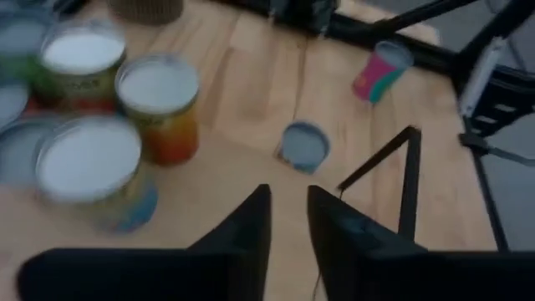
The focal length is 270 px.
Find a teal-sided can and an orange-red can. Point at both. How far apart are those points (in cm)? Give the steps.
Teal-sided can: pixel (27, 24), depth: about 25.1 cm
Orange-red can: pixel (156, 82), depth: about 23.0 cm
Gap across the image: about 14.3 cm
Depth gap = 25.1 - 23.0 = 2.1 cm
Straight-line distance = sqrt(gap across the image^2 + depth gap^2) = sqrt(14.3^2 + 2.1^2) = 14.5 cm
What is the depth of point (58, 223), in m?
0.245
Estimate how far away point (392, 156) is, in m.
0.443
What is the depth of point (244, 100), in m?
0.427
